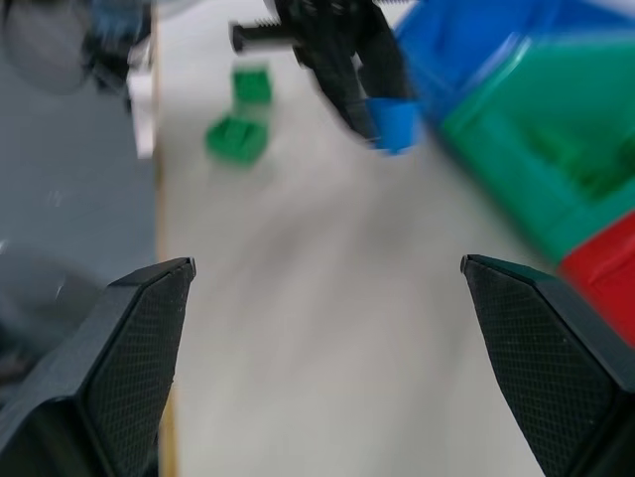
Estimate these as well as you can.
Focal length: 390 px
Q1. Say the depth of the small blue block at x=394, y=124.
A) 18.3 centimetres
B) 26.1 centimetres
A1. A) 18.3 centimetres

Q2. Which of the surface at x=174, y=220 and the pale table at x=297, y=327 is the camera farther from?
A) the surface at x=174, y=220
B) the pale table at x=297, y=327
A2. A) the surface at x=174, y=220

Q3. Checking: how far is the surface at x=515, y=213 from my camera right now?
A) 4.8 centimetres
B) 10.4 centimetres
C) 22.2 centimetres
A3. C) 22.2 centimetres

